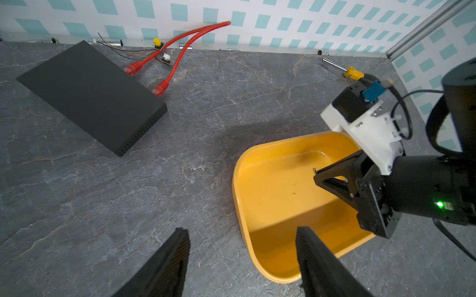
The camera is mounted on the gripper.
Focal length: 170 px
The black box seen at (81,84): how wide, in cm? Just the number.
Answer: 10.0
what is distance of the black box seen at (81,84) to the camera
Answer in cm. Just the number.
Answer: 23.9
